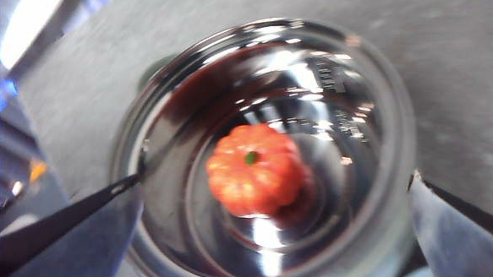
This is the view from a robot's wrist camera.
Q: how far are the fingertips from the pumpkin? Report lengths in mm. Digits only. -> 170
